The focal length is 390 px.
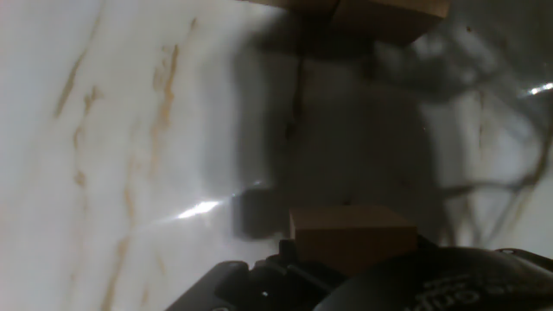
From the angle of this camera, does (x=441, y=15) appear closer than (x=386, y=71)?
Yes

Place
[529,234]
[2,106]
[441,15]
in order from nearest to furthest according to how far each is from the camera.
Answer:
[441,15] → [2,106] → [529,234]

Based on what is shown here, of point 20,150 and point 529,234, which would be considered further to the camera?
point 529,234

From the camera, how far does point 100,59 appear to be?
0.847 ft

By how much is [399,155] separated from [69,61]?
0.762ft

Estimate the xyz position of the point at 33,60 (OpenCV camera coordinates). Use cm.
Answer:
(-16.1, -6.3, 25.4)

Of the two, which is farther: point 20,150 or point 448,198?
point 448,198

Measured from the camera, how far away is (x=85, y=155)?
0.257 meters

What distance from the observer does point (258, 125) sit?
27.0 centimetres

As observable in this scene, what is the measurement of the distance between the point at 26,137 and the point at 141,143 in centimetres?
7.2

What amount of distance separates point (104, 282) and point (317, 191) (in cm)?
15.4

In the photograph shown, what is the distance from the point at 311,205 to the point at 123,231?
12.7cm

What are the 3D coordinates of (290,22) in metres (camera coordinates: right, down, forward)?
(0.006, -0.094, 0.272)

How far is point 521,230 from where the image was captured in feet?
0.953

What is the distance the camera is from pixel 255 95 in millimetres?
269

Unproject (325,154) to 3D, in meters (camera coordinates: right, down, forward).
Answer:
(0.031, -0.002, 0.275)

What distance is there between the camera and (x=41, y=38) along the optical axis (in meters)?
0.254

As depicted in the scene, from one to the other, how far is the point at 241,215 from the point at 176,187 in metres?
0.048

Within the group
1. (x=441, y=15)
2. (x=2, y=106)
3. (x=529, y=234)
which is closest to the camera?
(x=441, y=15)

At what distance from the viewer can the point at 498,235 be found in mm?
289

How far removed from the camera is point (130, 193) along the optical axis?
26.0 cm

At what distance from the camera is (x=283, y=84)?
271 mm

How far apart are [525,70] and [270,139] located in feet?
0.644
